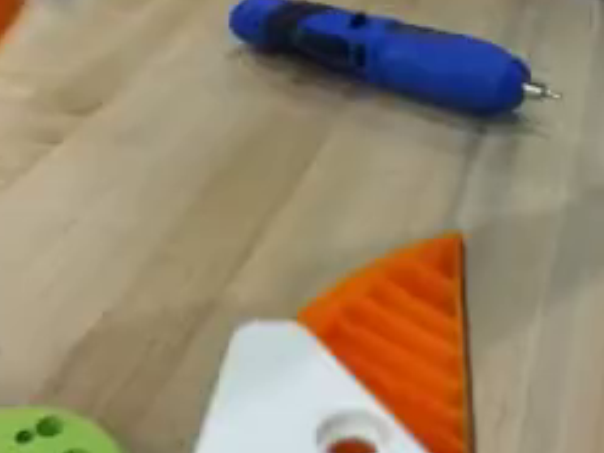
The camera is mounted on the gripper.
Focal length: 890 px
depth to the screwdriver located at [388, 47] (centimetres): 56.0
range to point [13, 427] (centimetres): 34.1
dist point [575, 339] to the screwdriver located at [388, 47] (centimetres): 24.4
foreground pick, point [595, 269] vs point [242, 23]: point [595, 269]
